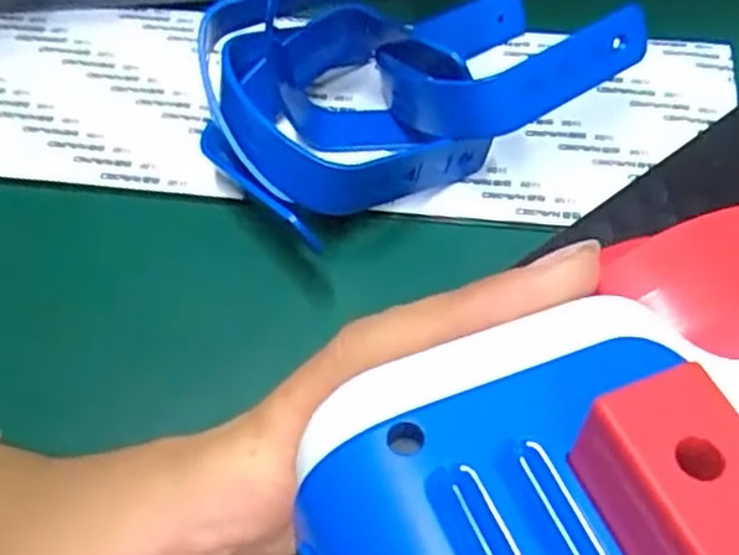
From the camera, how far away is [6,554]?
0.474ft

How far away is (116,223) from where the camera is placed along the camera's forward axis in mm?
311

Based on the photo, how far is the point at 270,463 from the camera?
0.459 ft

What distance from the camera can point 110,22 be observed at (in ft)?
1.15

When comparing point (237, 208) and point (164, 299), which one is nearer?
point (237, 208)

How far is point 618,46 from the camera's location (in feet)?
0.86

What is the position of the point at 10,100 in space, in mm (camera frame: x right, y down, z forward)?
(-137, -67, 326)

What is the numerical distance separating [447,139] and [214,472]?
15.8 centimetres

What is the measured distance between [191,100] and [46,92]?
5.8cm

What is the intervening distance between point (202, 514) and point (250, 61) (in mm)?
192

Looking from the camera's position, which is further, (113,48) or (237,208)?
(113,48)

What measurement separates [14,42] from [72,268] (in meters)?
0.10

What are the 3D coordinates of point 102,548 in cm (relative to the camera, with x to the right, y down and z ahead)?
(-4.6, 4.7, 14.5)

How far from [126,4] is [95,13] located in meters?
0.01

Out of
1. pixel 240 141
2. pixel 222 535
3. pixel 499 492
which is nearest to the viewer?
pixel 499 492

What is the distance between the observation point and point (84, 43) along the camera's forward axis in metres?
0.34

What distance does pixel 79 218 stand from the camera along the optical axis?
313 mm

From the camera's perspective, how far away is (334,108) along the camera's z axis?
1.036ft

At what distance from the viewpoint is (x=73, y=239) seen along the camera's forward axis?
320 millimetres

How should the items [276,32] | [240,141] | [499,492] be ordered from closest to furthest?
1. [499,492]
2. [240,141]
3. [276,32]

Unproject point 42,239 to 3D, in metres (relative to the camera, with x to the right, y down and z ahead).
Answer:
(-0.124, -0.014, 0.322)

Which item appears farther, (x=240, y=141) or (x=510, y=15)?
(x=510, y=15)

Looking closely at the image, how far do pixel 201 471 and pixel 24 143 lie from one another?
0.21 m
